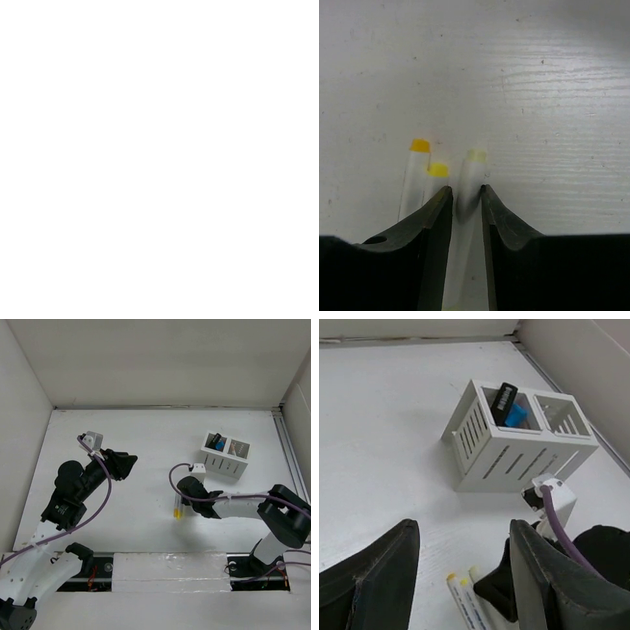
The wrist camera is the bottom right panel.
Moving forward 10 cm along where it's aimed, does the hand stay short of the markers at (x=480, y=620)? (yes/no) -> No
